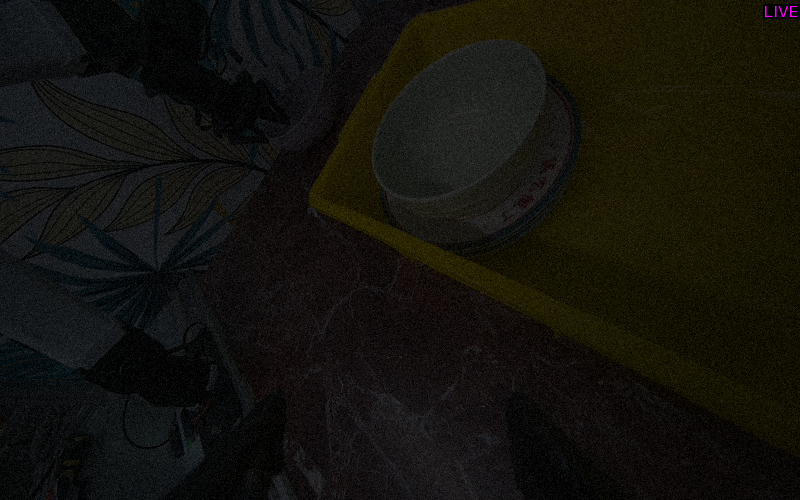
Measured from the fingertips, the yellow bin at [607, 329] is 4 inches away.
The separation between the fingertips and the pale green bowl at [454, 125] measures 10 inches.
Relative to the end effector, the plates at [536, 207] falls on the right.
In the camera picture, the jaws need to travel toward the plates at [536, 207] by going up.
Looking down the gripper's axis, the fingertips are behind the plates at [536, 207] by 6 inches.
